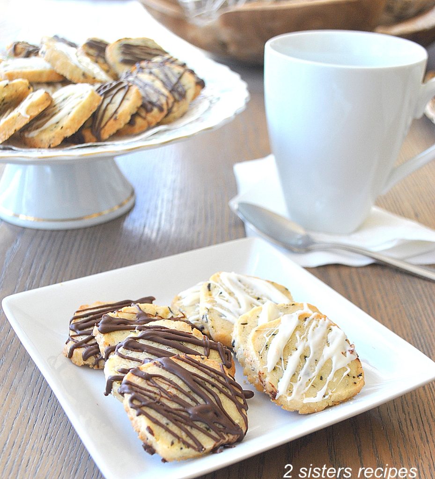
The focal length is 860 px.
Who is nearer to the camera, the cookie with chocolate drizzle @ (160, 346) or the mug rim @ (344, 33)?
the cookie with chocolate drizzle

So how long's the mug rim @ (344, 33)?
about 9.1 cm

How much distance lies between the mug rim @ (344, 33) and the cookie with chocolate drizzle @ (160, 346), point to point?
about 24.5 cm

